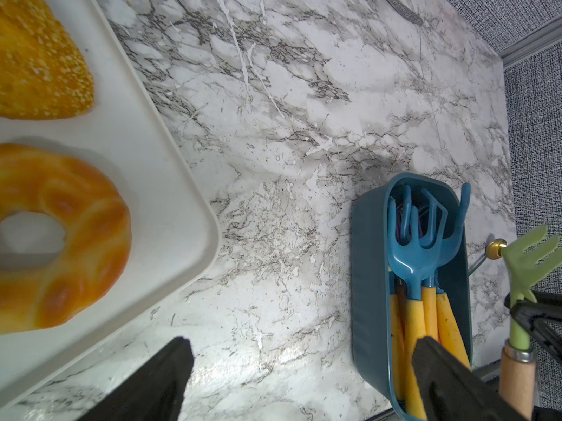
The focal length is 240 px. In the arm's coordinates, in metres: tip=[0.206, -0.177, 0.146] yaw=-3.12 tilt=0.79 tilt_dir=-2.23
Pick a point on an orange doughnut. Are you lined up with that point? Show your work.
Orange doughnut: at (56, 189)
Spot straight below the gripper: (216, 291)
Gap right in the image ≈ -0.103 m
Gap up in the image ≈ 0.071 m
Image right, in the arm's axes = (cos(yaw), sin(yaw)) = (cos(-3.12), sin(-3.12)) = (-1.000, -0.022)
Image up, in the arm's axes = (-sin(yaw), cos(yaw)) = (0.022, -1.000)
Move = gap right · image right + gap up · image up = -0.103 · (-1.000, -0.022) + 0.071 · (0.022, -1.000) = (0.105, -0.069) m
Goal = tip + move = (0.206, -0.177) + (0.105, -0.069) = (0.311, -0.246) m
Length of the move = √(0.105² + (-0.069)²) = 0.126 m
Lined up (within 0.02 m)? 0.126 ≥ 0.02, so no
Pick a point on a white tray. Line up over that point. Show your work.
White tray: at (119, 138)
Spot straight below the gripper: (216, 291)
Gap right in the image ≈ -0.077 m
Gap up in the image ≈ 0.116 m
Image right, in the arm's axes = (cos(yaw), sin(yaw)) = (cos(-3.12), sin(-3.12)) = (-1.000, -0.022)
Image up, in the arm's axes = (-sin(yaw), cos(yaw)) = (0.022, -1.000)
Move = gap right · image right + gap up · image up = -0.077 · (-1.000, -0.022) + 0.116 · (0.022, -1.000) = (0.080, -0.114) m
Goal = tip + move = (0.206, -0.177) + (0.080, -0.114) = (0.286, -0.291) m
Length of the move = √(0.080² + (-0.114)²) = 0.139 m
Already lined up (within 0.02 m)? 0.139 ≥ 0.02, so no
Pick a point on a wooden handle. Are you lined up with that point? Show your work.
Wooden handle: at (428, 291)
Spot straight below the gripper: (216, 291)
Gap right in the image ≈ 0.224 m
Gap up in the image ≈ -0.014 m
Image right, in the arm's axes = (cos(yaw), sin(yaw)) = (cos(-3.12), sin(-3.12)) = (-1.000, -0.022)
Image up, in the arm's axes = (-sin(yaw), cos(yaw)) = (0.022, -1.000)
Move = gap right · image right + gap up · image up = 0.224 · (-1.000, -0.022) + (-0.014) · (0.022, -1.000) = (-0.224, 0.009) m
Goal = tip + move = (0.206, -0.177) + (-0.224, 0.009) = (-0.018, -0.168) m
Length of the move = √((-0.224)² + 0.009²) = 0.224 m
Lined up (within 0.02 m)? 0.224 ≥ 0.02, so no
